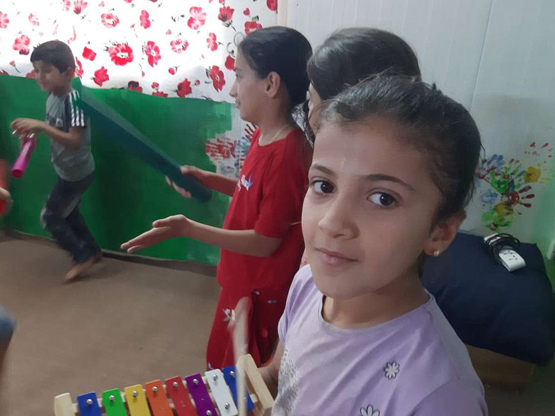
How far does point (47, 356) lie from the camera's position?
5.80ft

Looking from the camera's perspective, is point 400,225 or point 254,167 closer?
point 400,225

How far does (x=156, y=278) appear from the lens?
7.63 feet

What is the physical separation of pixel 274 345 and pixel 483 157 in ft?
3.64

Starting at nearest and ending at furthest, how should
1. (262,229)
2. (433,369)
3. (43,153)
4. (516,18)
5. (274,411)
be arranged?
(433,369), (274,411), (262,229), (516,18), (43,153)

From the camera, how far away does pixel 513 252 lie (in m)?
1.66

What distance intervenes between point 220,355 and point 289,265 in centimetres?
36

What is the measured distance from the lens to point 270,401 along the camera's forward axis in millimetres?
830

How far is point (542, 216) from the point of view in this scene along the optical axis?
1.82m

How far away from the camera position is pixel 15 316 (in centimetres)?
198

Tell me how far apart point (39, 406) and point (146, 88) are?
1332 mm

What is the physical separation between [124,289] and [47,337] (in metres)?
0.42

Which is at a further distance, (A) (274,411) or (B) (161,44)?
(B) (161,44)

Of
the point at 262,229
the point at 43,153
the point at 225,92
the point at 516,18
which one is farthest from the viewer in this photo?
the point at 43,153

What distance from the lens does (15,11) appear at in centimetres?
214

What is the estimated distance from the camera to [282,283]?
1169mm

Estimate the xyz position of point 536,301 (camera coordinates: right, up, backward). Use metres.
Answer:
(0.85, -0.31, -1.50)

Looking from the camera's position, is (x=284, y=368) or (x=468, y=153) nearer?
(x=468, y=153)

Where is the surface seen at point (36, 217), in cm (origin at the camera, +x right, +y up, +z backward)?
(-135, -5, -258)

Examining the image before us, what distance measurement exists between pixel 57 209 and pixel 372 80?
79.7 inches

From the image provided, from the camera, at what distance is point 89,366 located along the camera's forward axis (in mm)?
1719

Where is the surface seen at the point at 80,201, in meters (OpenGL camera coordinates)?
(-1.00, 0.03, -2.33)

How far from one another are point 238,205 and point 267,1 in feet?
3.26
